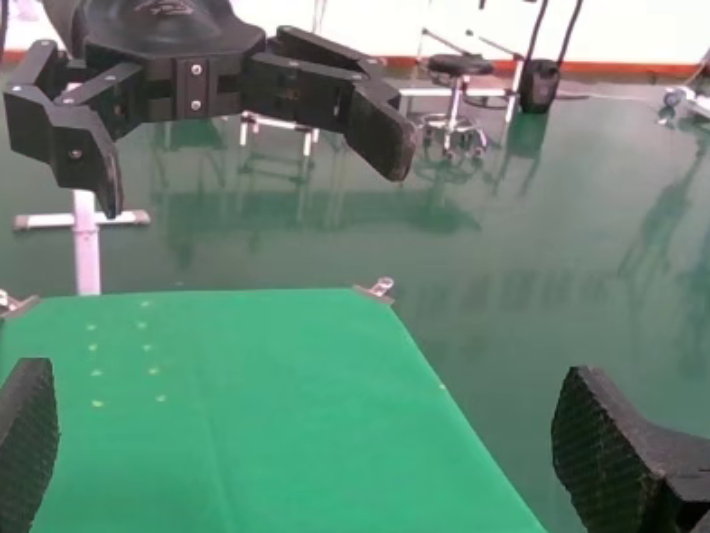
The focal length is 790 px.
**Question:** The point at x=85, y=374 — depth? Measure in centimeters.
**Answer:** It's 108.7 centimetres away.

**Question:** i need the depth for the point at x=268, y=470
Measure in centimeters.
**Answer:** Approximately 94.1 centimetres.

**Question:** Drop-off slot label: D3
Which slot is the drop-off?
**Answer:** The drop-off slot is D3.

**Question:** Length of the straight line joining the point at x=268, y=470 and the green cloth seen at x=250, y=461? Measure in centimeters.
**Answer:** Just about 2.7 centimetres.

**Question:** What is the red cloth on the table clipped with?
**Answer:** The cloth is green, not red, and it is held by metal-looking clips at its far corners.

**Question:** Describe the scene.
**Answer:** A green cloth covers a flat surface in the foreground, with dark gripper fingers at the left and right edges. Another black robotic gripper hangs at the upper left. Behind them is a shiny green floor with a wheeled stool and some metal frames near a white wall.

**Question:** What's the range from the camera to the green cloth seen at x=250, y=461? Measure in centimeters.
**Answer:** Close to 95.2 centimetres.

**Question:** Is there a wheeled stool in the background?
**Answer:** Yes, a stool with a dark seat and wheels stands near the back wall.

